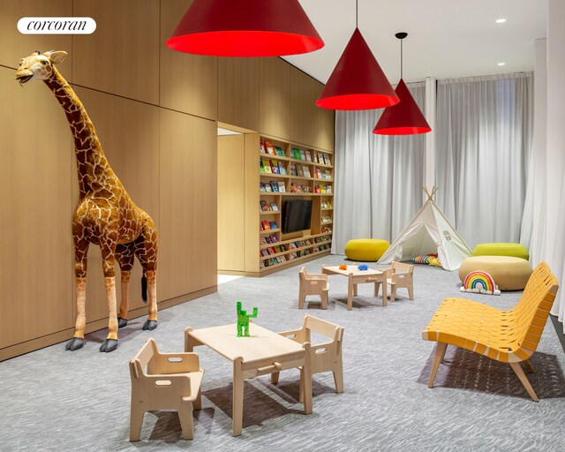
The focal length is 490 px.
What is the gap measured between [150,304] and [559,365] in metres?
3.34

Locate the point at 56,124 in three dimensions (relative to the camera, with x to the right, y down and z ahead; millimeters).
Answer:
(-1821, -816, 3969)

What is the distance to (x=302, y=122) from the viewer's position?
29.2ft

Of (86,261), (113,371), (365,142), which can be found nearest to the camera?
(113,371)

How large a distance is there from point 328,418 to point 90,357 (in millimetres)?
1979

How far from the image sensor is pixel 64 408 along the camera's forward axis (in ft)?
9.11

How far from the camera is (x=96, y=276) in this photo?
4.39 m

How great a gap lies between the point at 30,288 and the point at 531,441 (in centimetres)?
347

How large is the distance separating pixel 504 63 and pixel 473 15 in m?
2.59

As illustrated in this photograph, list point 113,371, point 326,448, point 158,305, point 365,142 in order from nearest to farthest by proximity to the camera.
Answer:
point 326,448, point 113,371, point 158,305, point 365,142

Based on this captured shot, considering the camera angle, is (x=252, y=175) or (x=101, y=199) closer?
(x=101, y=199)

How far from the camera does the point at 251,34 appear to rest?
2387mm

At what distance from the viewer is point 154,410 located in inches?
106

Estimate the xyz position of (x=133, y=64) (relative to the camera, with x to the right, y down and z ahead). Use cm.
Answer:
(-143, -156, 473)

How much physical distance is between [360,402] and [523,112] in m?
8.04

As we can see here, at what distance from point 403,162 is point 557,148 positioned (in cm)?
479

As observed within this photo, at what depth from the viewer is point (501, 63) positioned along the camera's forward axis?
337 inches

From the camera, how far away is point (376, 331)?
442cm

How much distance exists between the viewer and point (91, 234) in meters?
3.83

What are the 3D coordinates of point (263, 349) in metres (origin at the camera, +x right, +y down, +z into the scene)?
(-0.10, 0.68, 2.71)

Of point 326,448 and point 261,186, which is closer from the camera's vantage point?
point 326,448

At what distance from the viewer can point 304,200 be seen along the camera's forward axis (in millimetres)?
8945
